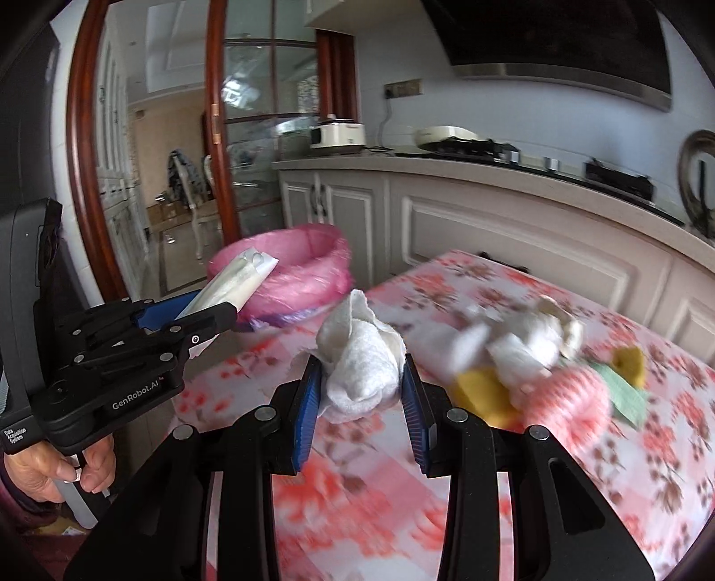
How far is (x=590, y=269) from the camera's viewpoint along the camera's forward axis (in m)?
0.395

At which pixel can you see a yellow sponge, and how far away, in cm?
(483, 393), 22.6 cm

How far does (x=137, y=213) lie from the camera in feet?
7.816

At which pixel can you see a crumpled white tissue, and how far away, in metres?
[362,357], 0.105 metres

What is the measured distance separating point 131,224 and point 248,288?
280.0 cm

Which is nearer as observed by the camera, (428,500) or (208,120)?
(428,500)

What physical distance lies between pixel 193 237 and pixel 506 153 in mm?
3595

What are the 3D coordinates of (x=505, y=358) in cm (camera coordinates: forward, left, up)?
(23.1, -13.8, -6.0)

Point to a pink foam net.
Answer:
(568, 397)

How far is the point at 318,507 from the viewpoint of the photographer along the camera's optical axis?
0.564 feet

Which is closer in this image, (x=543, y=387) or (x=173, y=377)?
(x=173, y=377)

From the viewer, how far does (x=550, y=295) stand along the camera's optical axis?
0.416 metres

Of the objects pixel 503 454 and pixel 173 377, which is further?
pixel 173 377

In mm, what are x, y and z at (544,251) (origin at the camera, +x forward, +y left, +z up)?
(468, -378, 90)

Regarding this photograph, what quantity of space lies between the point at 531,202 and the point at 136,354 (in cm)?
60.6

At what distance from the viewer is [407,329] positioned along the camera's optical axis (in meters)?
0.368

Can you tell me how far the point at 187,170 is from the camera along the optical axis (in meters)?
2.018

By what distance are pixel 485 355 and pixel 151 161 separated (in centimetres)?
561.8

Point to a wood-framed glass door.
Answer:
[267, 148]

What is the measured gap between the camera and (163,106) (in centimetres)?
310.2

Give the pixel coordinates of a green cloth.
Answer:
(626, 393)

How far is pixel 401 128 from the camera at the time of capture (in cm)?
124.1
